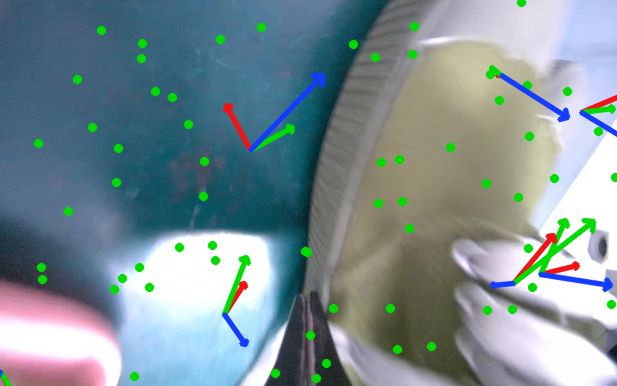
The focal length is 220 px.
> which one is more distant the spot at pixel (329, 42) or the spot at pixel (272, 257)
The spot at pixel (272, 257)
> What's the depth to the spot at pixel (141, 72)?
6.0 centimetres
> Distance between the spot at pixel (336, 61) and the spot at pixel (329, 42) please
0.7 centimetres
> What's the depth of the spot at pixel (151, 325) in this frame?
9.3 centimetres
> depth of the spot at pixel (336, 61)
8.7 centimetres
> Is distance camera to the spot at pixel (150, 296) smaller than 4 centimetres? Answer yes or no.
No
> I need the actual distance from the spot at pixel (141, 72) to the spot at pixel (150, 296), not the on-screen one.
7.8 centimetres
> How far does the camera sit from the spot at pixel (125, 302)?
8.4 centimetres
